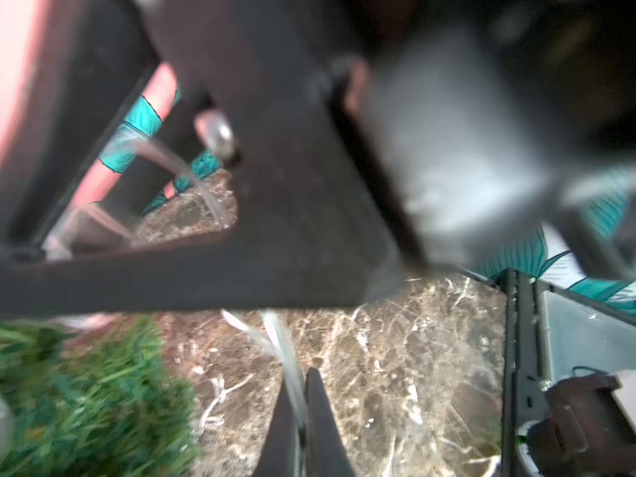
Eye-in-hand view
**Please tell me whether pixel (x=524, y=287) or pixel (x=431, y=355) is farther from the camera.**
Pixel (x=524, y=287).

**Tell me the distance from the viewpoint to pixel (x=180, y=344). Roughly is fine.**
39 cm.

**what is distance between pixel (x=524, y=287) and pixel (x=180, y=344)
Roughly is fine.**
62 cm.

**How much distance separates the camera from pixel (x=576, y=436)? Roughly is fine.**
28 cm.

**Distance of pixel (x=339, y=444) from the lens? Roughly is fine.**
6 cm.

**At what distance from the camera does pixel (x=190, y=337) appear? Roughly is fine.**
40 cm.

**how far away is pixel (x=561, y=386) from pixel (x=190, y=337)
Roughly is fine.**
46 cm.

